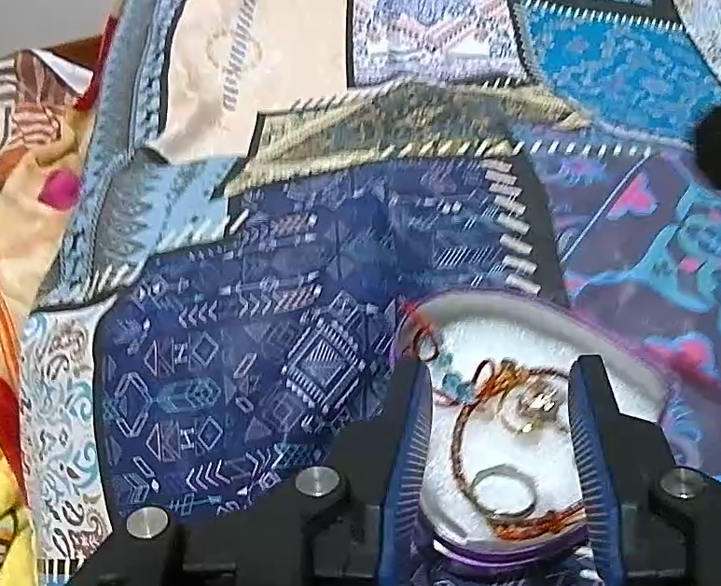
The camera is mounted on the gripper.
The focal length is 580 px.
### Range to pixel (615, 278)? Roughly is fine.
0.24 meters

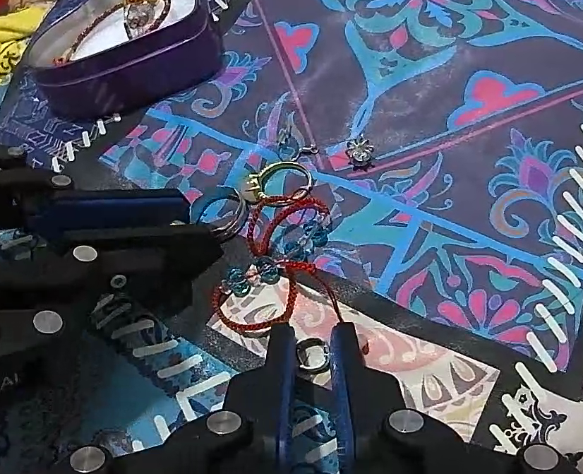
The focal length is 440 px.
### Range to pixel (341, 132)? Roughly is fine.
0.16 meters

